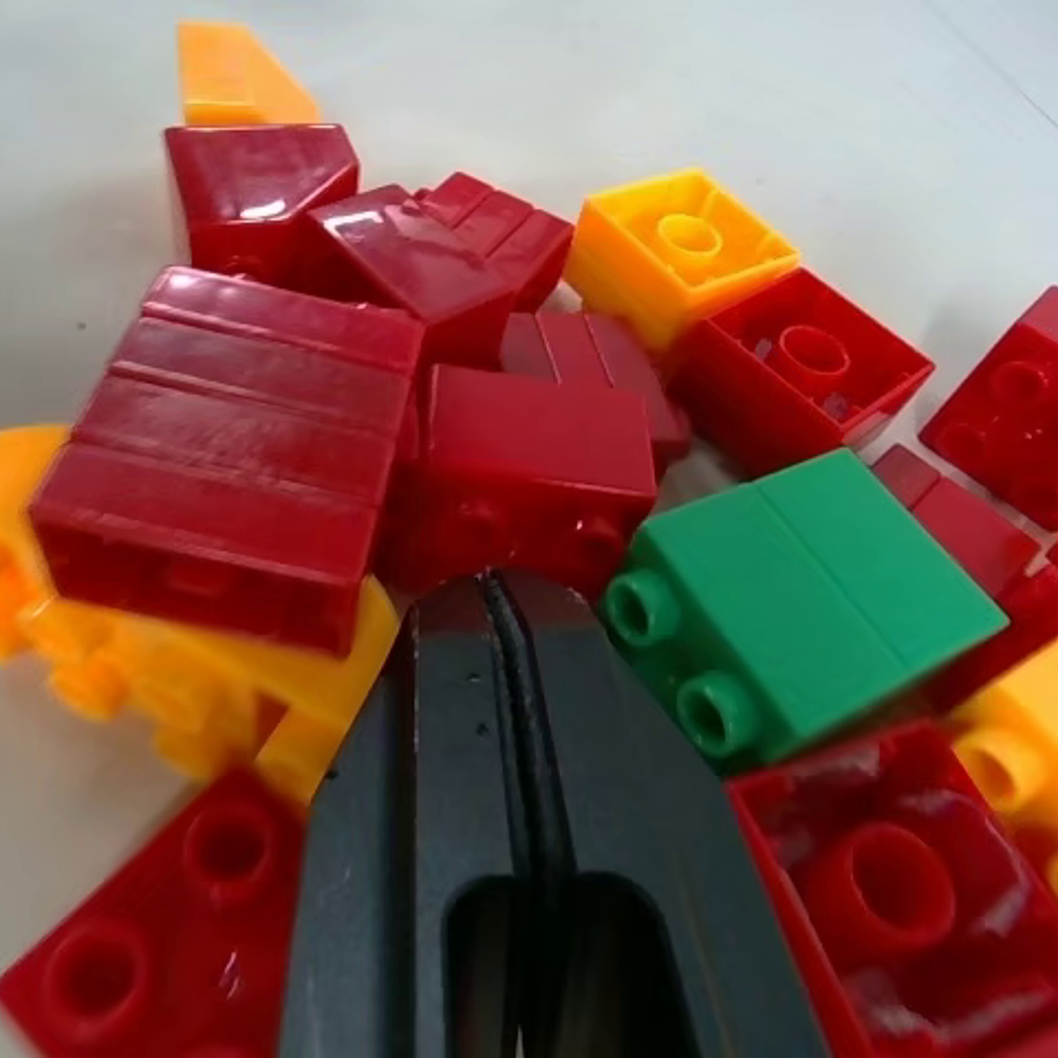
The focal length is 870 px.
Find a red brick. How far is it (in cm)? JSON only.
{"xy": [525, 472], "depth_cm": 10.9}
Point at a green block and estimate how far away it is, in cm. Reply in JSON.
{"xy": [807, 594], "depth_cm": 10.4}
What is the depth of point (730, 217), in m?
0.157
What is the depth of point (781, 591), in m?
0.104
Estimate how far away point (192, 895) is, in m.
0.088
